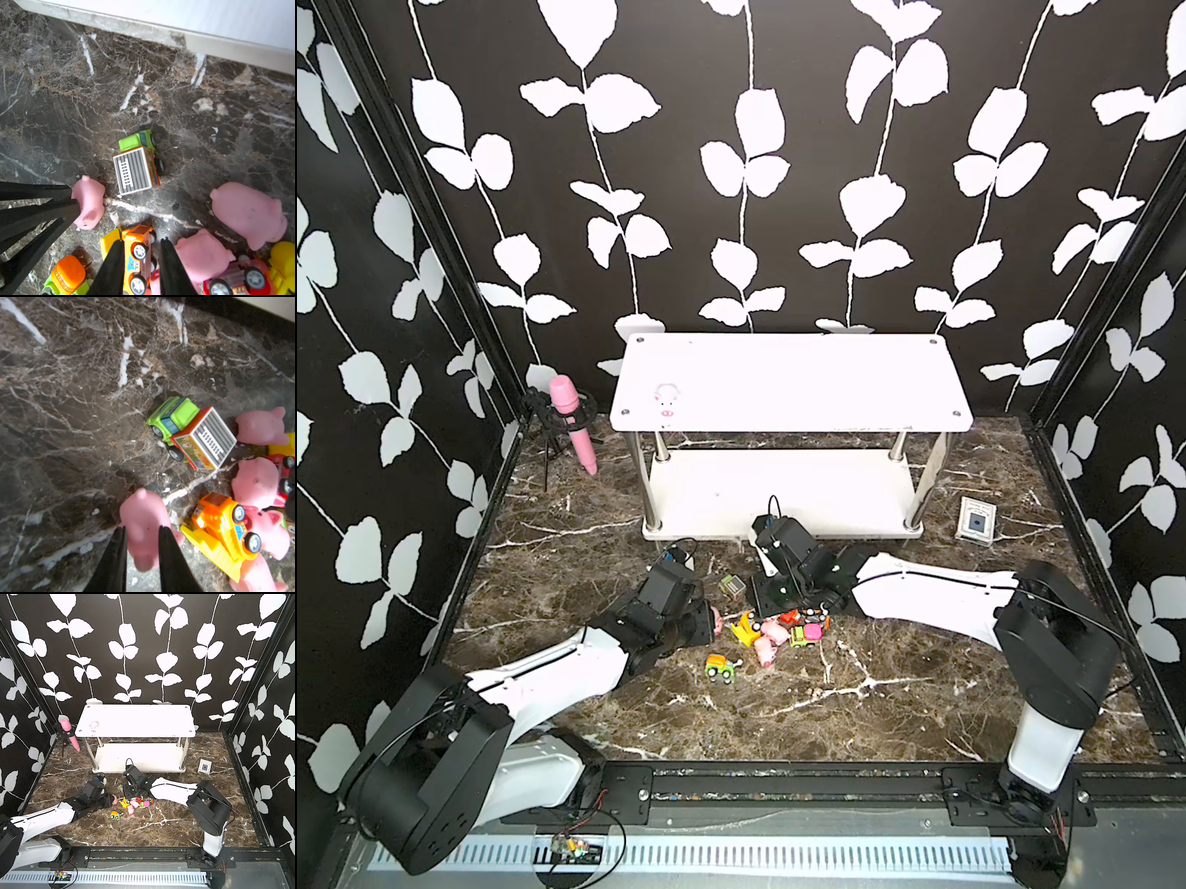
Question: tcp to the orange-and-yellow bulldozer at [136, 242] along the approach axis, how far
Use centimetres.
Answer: around 2.4 cm

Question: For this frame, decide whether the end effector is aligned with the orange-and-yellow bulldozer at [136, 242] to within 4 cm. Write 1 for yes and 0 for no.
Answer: 1

